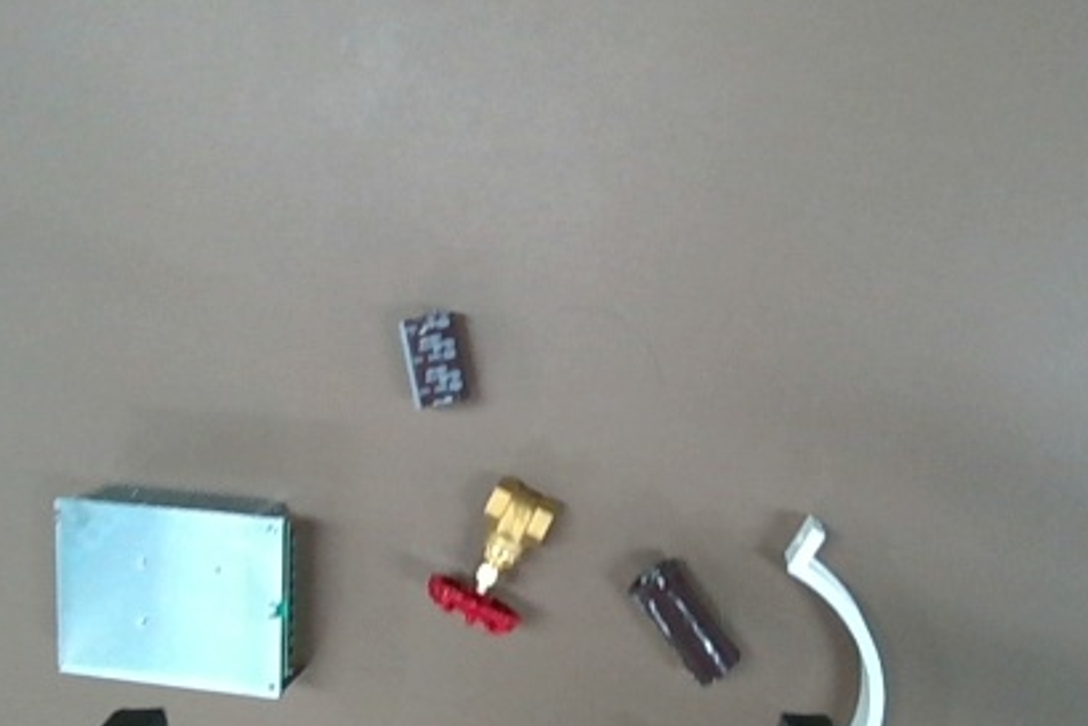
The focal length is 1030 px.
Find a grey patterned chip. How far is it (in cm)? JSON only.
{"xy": [440, 360], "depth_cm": 52.8}
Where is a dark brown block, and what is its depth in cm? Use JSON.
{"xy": [684, 620], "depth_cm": 52.8}
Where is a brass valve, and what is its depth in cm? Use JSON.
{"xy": [498, 557], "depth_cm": 53.1}
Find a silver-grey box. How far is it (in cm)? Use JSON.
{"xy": [176, 591], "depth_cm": 55.1}
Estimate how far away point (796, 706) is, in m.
0.548
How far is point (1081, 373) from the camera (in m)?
0.508
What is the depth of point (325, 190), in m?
0.547
